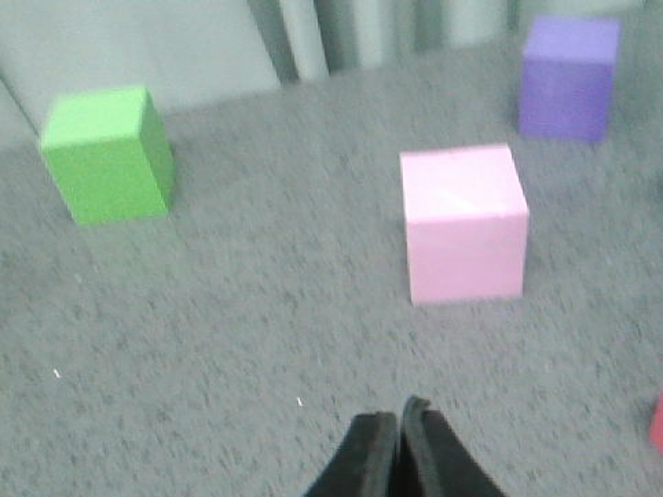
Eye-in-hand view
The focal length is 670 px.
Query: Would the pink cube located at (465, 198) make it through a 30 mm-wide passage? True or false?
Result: False
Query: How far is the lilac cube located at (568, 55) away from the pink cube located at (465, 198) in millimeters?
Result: Approx. 167 mm
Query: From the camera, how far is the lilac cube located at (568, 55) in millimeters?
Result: Approx. 447 mm
